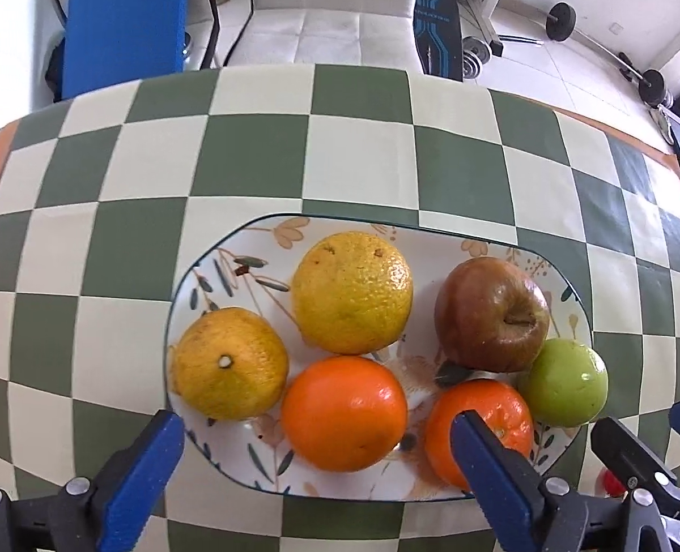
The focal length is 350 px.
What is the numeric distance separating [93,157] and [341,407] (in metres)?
0.27

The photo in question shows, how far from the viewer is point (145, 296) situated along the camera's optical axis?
0.669 feet

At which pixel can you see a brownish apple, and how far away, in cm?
(491, 315), 15.6 cm

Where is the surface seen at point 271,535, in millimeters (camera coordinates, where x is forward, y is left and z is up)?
(174, 42, -165)

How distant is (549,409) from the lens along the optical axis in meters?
0.16

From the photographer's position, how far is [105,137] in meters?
0.23

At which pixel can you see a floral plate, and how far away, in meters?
(222, 274), 0.192 meters

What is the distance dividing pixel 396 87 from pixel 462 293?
0.633 ft

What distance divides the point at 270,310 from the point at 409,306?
0.271 ft

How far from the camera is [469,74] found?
3.731ft

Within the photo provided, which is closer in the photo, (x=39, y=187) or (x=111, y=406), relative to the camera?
(x=111, y=406)

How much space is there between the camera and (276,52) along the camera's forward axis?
63.1cm

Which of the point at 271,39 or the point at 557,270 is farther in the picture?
the point at 271,39

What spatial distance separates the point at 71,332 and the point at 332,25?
2.698 ft

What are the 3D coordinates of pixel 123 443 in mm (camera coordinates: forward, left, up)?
(179, 144, -109)

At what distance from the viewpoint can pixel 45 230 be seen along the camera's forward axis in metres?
0.21

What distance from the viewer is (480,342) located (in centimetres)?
15.7

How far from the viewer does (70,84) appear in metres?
0.50

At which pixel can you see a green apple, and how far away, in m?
(564,383), 0.158 m

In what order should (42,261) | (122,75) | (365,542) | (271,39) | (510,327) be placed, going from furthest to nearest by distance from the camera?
(271,39)
(122,75)
(42,261)
(365,542)
(510,327)
